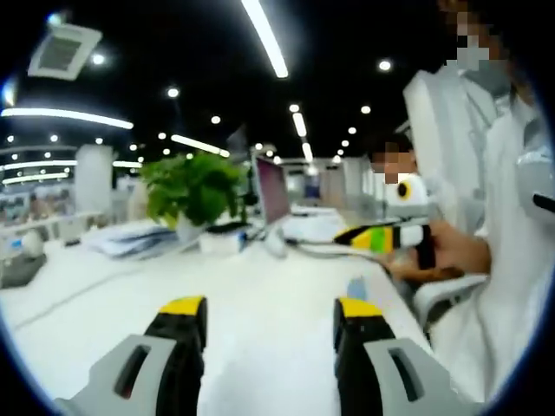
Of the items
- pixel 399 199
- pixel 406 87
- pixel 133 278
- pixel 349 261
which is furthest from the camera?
pixel 406 87

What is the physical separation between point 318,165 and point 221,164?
212.33 inches

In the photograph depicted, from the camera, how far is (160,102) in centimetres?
273.6

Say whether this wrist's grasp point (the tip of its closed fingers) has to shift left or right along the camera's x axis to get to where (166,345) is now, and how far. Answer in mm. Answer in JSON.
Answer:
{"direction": "left", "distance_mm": 44}

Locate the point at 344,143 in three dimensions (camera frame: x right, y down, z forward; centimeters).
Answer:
(210.3, -222.4, 528.4)

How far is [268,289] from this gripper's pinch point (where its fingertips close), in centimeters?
15.9

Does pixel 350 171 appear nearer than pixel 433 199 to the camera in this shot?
No

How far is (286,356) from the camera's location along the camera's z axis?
13.5 cm

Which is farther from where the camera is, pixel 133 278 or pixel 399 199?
pixel 133 278

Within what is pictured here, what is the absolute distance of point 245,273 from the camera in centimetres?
32.9

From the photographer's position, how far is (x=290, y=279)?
0.304 meters

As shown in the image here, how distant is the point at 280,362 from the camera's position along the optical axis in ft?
0.419

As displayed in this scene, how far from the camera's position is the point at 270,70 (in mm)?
2364

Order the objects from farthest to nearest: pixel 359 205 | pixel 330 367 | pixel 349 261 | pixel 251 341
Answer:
pixel 359 205 > pixel 349 261 > pixel 251 341 > pixel 330 367

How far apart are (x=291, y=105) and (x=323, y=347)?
13.730 ft

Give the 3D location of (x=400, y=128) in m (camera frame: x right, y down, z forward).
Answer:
(3.204, -2.236, 3.699)

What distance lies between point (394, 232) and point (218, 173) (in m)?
0.425

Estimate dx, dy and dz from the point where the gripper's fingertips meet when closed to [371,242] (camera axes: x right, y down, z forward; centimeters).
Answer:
(9.4, -2.3, 3.9)

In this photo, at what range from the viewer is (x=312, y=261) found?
38.0 cm

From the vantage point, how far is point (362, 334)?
6.3cm

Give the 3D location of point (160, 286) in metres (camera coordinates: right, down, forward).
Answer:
(-0.199, 0.123, 0.252)

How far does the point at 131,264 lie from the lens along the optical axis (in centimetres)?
31.5

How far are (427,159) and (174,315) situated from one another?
115.78 inches

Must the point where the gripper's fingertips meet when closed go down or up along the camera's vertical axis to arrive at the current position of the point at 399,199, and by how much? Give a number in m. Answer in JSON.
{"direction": "up", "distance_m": 0.071}

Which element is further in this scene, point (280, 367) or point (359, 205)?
point (359, 205)

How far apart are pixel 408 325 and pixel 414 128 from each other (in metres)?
3.165

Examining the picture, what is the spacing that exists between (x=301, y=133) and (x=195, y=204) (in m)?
5.177
